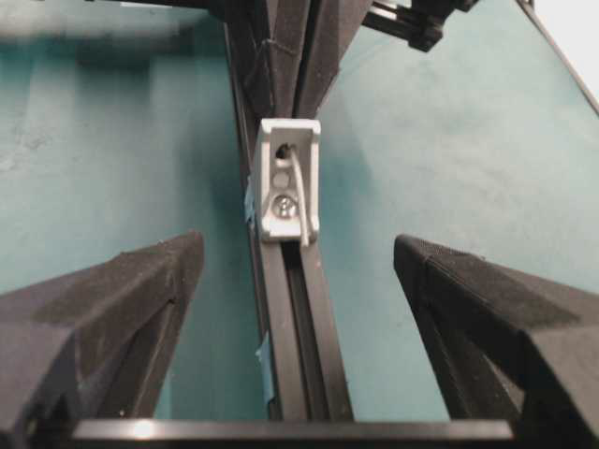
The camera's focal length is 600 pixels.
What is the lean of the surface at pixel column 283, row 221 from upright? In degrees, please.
86
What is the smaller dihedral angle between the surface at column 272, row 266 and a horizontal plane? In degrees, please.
4
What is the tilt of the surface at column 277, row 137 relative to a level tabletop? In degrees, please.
88
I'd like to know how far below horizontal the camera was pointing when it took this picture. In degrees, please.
49
